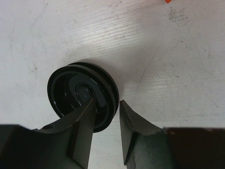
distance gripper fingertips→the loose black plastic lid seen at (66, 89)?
Distance is 6.2 centimetres.

